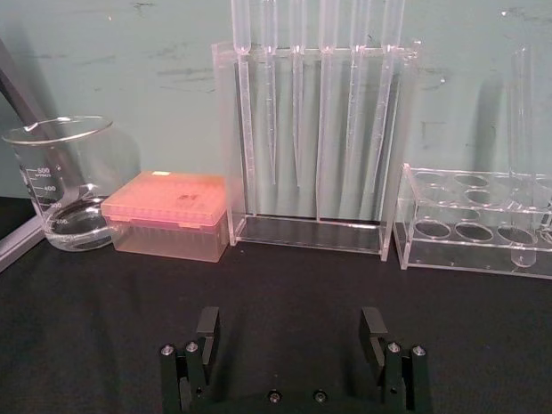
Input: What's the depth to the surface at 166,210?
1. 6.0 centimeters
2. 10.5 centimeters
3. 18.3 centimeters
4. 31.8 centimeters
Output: 4
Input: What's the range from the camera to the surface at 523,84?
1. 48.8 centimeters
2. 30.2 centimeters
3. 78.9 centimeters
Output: 2
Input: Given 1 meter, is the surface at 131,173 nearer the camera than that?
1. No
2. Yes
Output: 2
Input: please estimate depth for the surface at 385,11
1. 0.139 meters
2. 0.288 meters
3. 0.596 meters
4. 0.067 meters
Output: 2
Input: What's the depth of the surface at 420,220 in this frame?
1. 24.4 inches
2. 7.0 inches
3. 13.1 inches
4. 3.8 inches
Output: 3
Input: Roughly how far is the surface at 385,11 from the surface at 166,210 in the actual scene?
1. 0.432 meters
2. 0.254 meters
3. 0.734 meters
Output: 2
